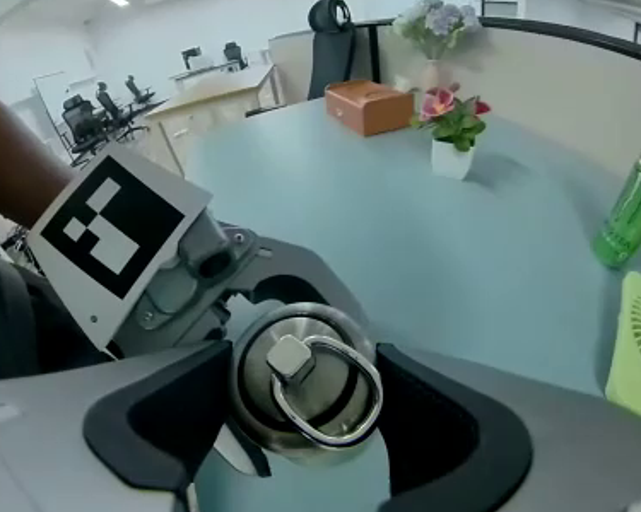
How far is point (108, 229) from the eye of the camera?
93 mm

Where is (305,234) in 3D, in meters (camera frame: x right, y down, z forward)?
(-0.022, -0.030, 0.361)

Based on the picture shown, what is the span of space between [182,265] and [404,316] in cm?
22.2

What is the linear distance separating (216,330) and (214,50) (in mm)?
6308

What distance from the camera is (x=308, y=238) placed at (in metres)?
0.356

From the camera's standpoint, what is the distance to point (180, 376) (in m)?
0.073

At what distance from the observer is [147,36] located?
349.6 cm

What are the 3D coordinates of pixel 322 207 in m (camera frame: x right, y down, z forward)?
(0.003, -0.077, 0.399)

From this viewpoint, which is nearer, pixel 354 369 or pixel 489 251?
pixel 354 369

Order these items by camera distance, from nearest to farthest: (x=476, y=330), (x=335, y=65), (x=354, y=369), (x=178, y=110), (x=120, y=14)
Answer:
(x=354, y=369) → (x=476, y=330) → (x=335, y=65) → (x=178, y=110) → (x=120, y=14)

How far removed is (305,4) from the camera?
3.727 meters

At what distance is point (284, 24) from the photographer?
4.016 m

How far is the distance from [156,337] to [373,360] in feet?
0.362

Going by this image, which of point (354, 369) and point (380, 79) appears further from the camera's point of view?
point (380, 79)

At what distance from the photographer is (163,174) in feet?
0.350

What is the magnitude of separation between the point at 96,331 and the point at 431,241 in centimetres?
34.4

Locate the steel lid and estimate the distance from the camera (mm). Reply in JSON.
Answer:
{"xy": [305, 383], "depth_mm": 93}

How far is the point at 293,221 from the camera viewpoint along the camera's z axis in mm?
384
